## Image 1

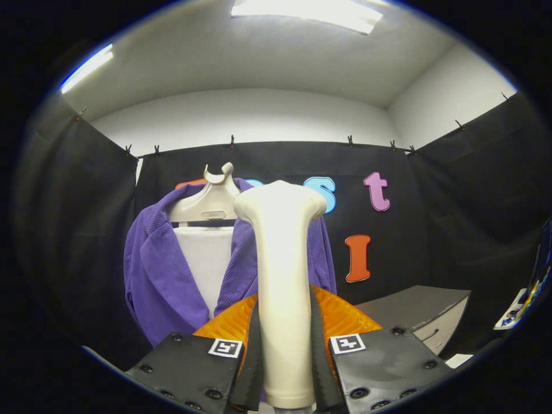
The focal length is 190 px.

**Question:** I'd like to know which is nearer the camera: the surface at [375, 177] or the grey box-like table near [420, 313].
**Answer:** the grey box-like table near [420, 313]

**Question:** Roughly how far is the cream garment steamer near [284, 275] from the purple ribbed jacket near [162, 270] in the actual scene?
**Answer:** about 0.273 meters

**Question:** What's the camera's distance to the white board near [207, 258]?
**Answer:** about 0.308 meters

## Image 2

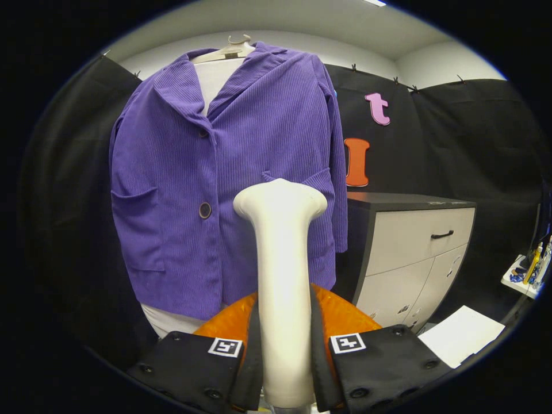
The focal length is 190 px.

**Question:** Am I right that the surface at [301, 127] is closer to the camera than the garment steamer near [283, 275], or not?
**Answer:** no

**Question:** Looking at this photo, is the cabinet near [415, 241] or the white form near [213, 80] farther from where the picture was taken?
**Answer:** the cabinet

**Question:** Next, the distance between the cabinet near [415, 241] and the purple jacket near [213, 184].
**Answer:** about 0.431 meters

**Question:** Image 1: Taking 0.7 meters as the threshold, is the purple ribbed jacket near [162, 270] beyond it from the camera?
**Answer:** no

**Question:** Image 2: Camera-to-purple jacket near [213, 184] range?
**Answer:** about 0.246 meters

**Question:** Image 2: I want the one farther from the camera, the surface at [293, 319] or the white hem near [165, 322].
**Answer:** the white hem near [165, 322]

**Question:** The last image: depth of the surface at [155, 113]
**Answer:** about 0.237 meters

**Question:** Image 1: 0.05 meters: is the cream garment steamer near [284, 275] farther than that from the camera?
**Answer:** yes

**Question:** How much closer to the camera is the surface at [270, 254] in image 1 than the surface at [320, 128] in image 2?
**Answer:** 0.160 meters

